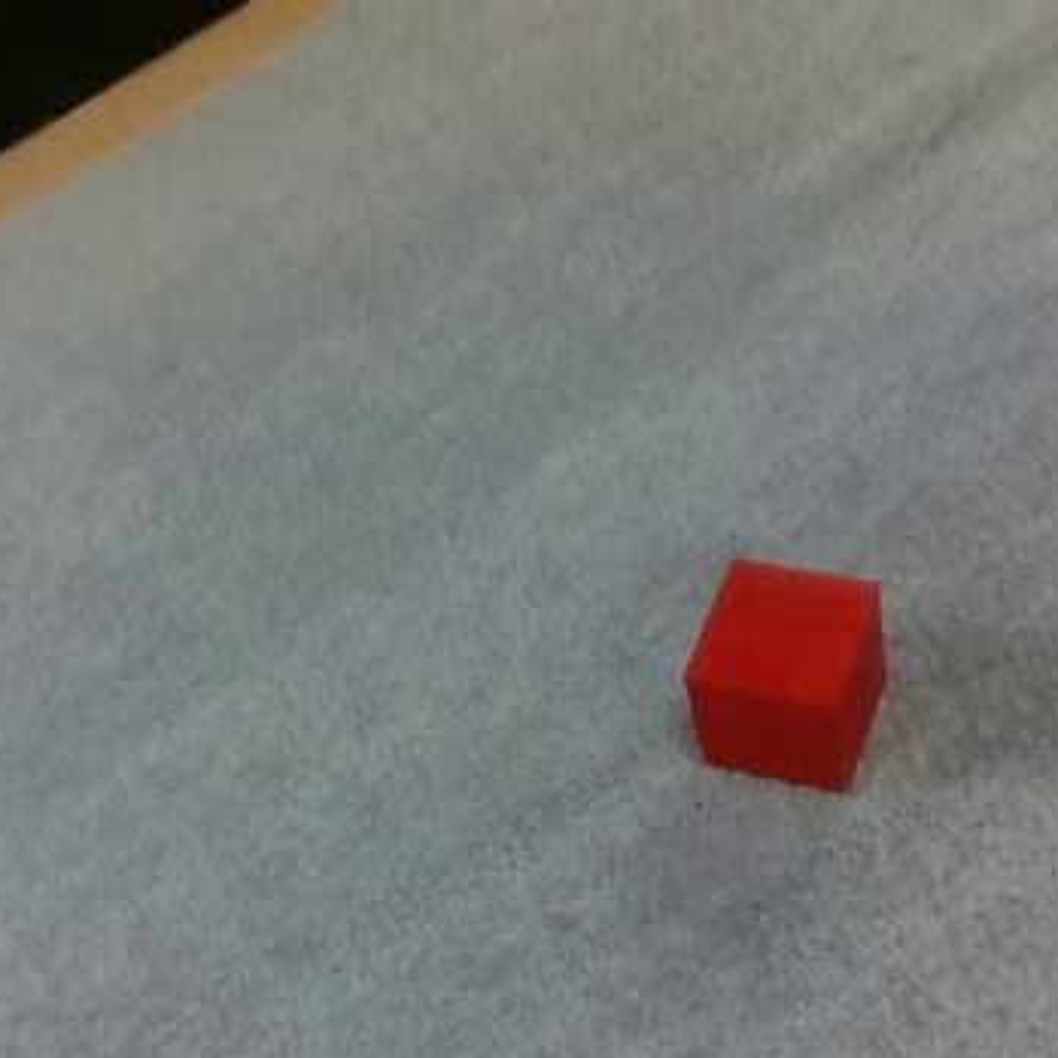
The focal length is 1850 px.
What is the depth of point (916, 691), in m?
0.478
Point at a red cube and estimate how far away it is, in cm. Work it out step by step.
Position in the image: (785, 673)
Opposite edges: (765, 776), (806, 571)
Size in pixels = sqrt((806 - 765)**2 + (776 - 571)**2) = 209 px
Real size ~ 5.3 cm
Depth = focal length * real size / size in pixels = 1850 * 5.3 / 209 = 46.9 cm
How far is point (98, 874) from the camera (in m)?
0.494
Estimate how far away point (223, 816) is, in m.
0.497
